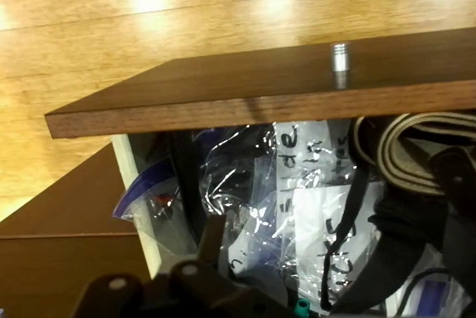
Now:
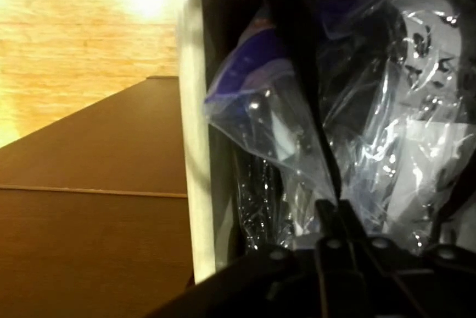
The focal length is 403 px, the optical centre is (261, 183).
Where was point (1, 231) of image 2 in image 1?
[34, 277]
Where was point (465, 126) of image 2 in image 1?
[339, 188]
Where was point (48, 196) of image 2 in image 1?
[69, 242]
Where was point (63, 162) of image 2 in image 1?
[80, 209]
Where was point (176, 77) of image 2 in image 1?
hidden
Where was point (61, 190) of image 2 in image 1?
[78, 235]
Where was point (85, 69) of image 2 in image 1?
hidden
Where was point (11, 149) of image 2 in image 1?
[39, 200]
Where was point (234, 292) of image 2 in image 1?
on the gripper
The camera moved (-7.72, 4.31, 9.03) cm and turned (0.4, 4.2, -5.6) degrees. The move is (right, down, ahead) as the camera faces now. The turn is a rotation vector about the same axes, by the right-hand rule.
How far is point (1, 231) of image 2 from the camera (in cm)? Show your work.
In image 1: (34, 277)
Lens distortion: small
Corrected for the turn = (34, 277) rotated by (-0.4, -4.2, 5.6) degrees = (-16, 259)
Shift in y = 259 - 231 = 28 px
Pixels from centre = 259 - 183 = 76 px
Depth = (focal length × move down - pixels from centre × move ahead) / shift = (403 × 4.31 - 76 × 9.03) / 28 = (1736.93 - 686.28) / 28 = 1050.65 / 28 = 37.5 cm
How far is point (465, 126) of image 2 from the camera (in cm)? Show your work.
In image 1: (339, 188)
Lens distortion: small
Corrected for the turn = (339, 188) rotated by (-0.4, -4.2, 5.6) degrees = (308, 197)
Shift in x = 308 - 465 = -157 px
Pixels from centre = 308 - 261 = 47 px
Depth = (focal length × move right - pixels from centre × move ahead) / shift = (403 × (-7.72) - 47 × 9.03) / (-157) = (-3111.16 - 424.41) / (-157) = -3535.57 / (-157) = 22.5 cm
